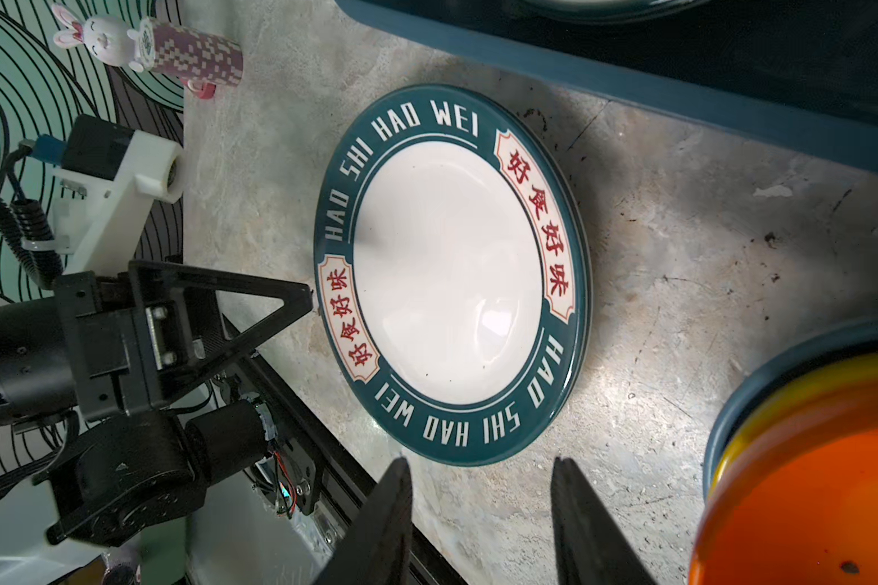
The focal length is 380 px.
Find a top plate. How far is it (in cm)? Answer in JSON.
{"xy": [451, 257], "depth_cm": 22.8}
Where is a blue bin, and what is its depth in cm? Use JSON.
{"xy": [844, 62], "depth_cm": 12.4}
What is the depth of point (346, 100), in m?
0.28
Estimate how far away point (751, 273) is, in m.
0.15
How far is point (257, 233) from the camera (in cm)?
38.6
